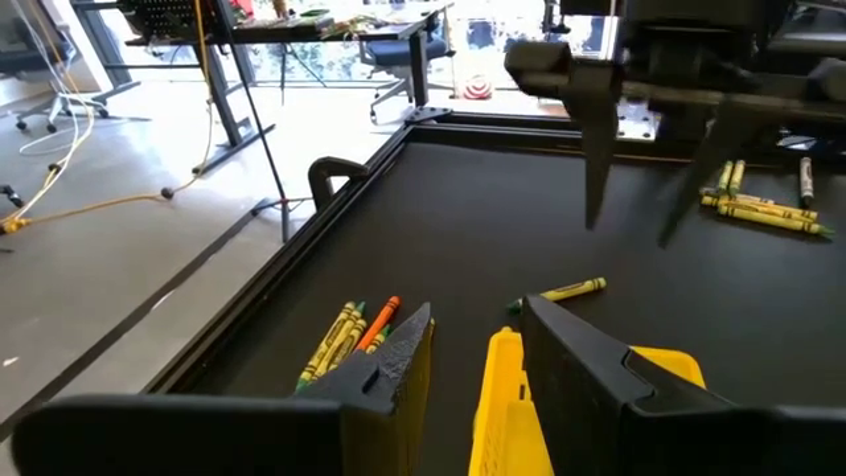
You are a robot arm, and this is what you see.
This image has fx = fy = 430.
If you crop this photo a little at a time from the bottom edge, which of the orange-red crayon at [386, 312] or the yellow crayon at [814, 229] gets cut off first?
the orange-red crayon
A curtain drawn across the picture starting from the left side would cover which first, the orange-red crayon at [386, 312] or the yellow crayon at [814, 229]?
the orange-red crayon
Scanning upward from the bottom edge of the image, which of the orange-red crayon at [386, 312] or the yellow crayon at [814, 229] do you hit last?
the yellow crayon
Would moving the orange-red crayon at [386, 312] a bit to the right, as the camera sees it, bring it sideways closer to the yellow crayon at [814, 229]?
yes
